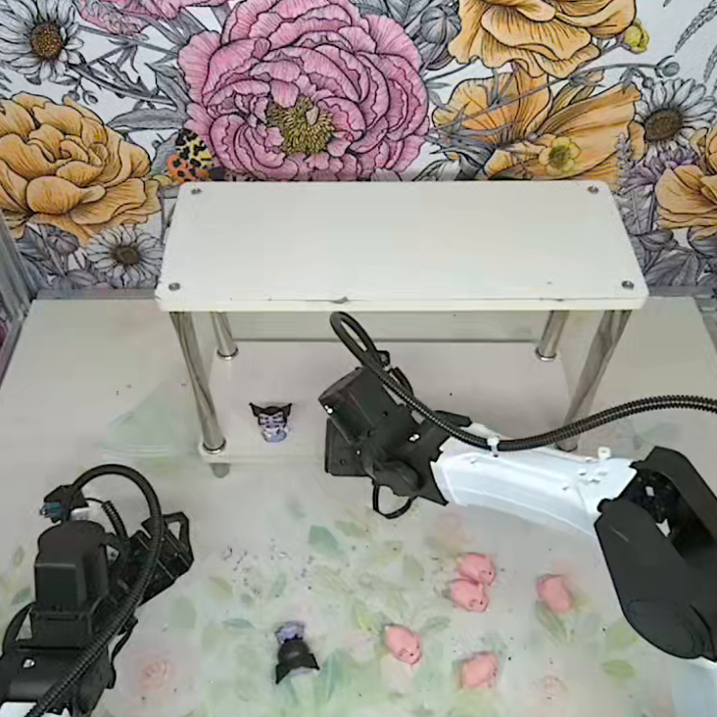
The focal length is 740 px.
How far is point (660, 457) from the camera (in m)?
0.555
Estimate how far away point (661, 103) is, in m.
1.017
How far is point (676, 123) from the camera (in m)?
1.043
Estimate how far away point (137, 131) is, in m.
1.034
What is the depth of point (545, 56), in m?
0.962
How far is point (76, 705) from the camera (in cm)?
58.6
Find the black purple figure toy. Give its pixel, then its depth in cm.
(293, 654), 83.8 cm
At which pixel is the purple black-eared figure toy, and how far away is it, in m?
(272, 423), 0.930 m
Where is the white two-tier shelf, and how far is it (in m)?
(224, 252), 0.796 m
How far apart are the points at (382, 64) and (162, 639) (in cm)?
76.6
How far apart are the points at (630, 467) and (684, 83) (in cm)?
67.2
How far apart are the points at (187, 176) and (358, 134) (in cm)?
25.9
